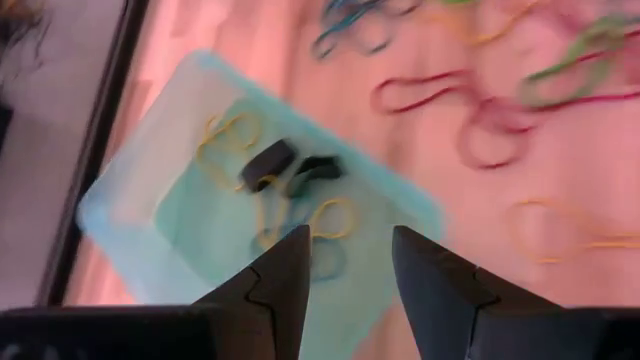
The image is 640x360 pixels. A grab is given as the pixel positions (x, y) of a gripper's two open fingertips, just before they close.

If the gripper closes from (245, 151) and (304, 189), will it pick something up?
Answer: No

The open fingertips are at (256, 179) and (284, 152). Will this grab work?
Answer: No

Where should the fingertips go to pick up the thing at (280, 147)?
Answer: [[244, 203], [300, 132]]

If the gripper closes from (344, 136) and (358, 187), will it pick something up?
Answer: No

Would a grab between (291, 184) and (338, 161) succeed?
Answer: No

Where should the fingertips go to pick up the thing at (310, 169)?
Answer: [[309, 148], [319, 199]]

